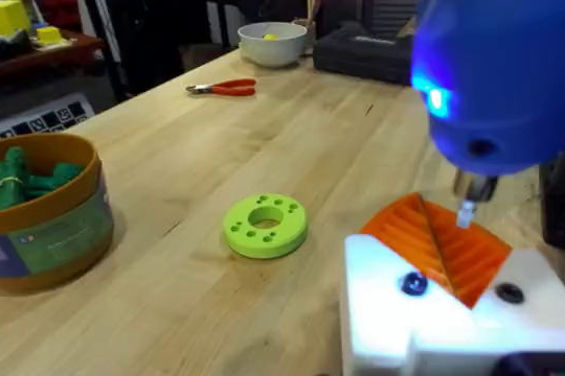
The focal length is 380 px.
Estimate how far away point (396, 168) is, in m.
0.528
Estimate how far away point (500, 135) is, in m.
0.086
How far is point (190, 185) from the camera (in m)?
0.489
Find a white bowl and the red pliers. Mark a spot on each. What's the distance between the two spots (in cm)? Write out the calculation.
White bowl: pixel (272, 52), depth ≈ 80.3 cm
Red pliers: pixel (238, 88), depth ≈ 74.3 cm
Difference across the image ≈ 10.9 cm
Depth difference = 80.3 - 74.3 = 6.0 cm
Distance = √(difference across the image² + depth difference²) = √(10.9² + 6.0²) = 12.4 cm
